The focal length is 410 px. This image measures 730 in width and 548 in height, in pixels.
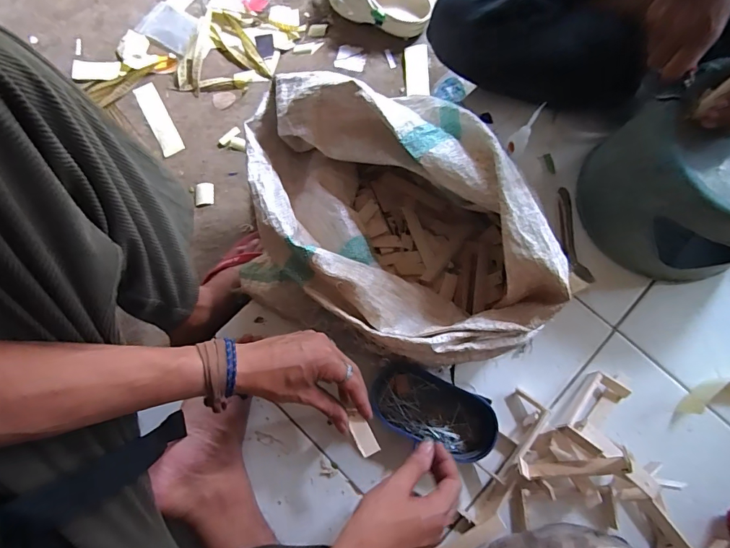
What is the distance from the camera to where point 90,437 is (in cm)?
36.1

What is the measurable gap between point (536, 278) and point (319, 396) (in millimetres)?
254

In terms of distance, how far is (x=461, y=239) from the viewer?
0.58 m

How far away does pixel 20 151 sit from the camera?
267mm

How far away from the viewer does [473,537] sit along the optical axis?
0.49 meters

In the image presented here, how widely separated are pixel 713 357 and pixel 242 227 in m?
0.75

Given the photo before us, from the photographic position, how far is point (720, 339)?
0.59m

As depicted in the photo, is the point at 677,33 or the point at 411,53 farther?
the point at 411,53

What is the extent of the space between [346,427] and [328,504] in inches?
6.35

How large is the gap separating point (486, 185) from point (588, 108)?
328 millimetres

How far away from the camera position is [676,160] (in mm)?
470

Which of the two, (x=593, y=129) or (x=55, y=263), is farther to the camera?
(x=593, y=129)

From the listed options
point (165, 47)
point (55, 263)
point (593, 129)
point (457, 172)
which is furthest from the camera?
point (165, 47)

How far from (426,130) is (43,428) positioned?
1.518 ft

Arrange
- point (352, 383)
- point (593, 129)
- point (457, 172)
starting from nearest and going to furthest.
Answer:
1. point (352, 383)
2. point (457, 172)
3. point (593, 129)

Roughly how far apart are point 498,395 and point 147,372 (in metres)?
0.43

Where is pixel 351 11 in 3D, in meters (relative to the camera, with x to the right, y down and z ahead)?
(-0.029, -0.527, 0.843)

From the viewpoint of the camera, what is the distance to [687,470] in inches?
20.72

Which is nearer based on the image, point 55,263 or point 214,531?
point 55,263

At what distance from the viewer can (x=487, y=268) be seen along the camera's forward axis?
576 mm

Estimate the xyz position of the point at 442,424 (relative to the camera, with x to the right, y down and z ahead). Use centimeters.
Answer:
(10.1, 19.9, 53.8)

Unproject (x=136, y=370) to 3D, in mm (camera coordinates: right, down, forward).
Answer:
(-193, 82, 338)

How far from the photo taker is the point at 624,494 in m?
0.50
